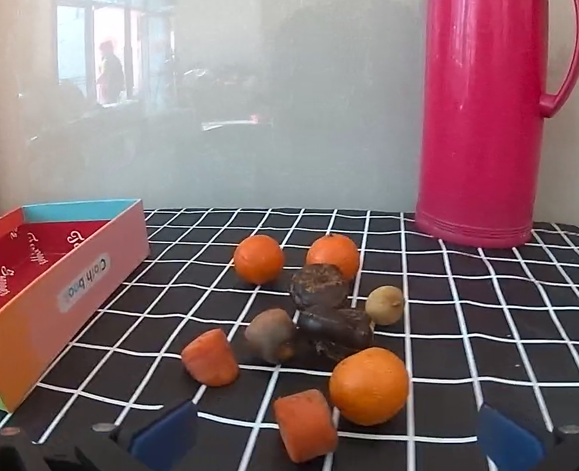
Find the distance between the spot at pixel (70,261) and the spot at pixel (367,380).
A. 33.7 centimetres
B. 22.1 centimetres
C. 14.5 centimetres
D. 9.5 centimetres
B. 22.1 centimetres
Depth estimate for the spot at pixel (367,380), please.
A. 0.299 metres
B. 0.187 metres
B. 0.187 metres
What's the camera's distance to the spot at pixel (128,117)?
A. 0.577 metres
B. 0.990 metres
A. 0.577 metres
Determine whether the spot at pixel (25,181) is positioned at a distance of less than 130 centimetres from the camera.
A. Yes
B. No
A. Yes
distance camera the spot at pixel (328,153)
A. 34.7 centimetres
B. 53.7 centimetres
B. 53.7 centimetres
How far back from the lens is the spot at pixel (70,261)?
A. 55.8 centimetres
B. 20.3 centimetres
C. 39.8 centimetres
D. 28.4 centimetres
D. 28.4 centimetres
